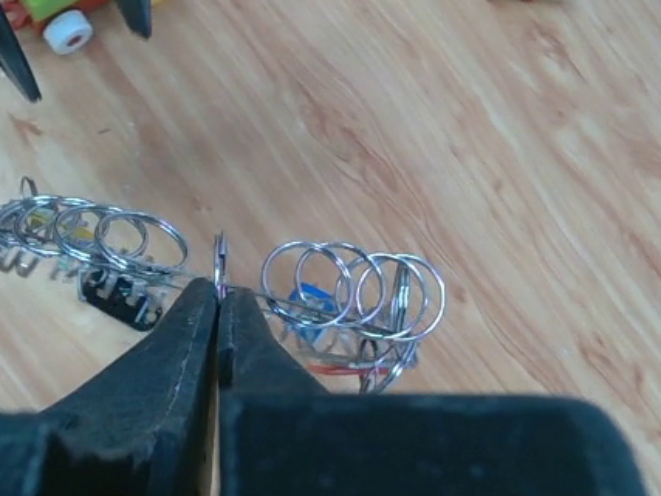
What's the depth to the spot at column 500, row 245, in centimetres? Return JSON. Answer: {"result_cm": 47}
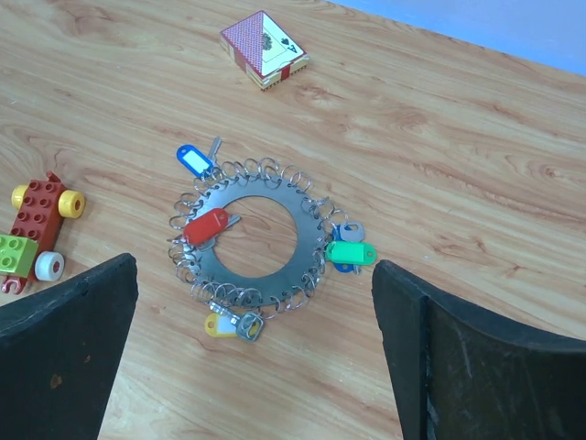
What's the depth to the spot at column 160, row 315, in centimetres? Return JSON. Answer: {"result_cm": 36}
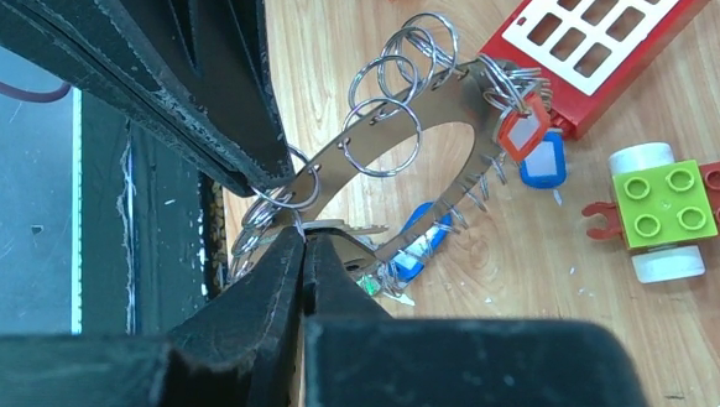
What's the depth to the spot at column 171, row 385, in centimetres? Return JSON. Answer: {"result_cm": 4}
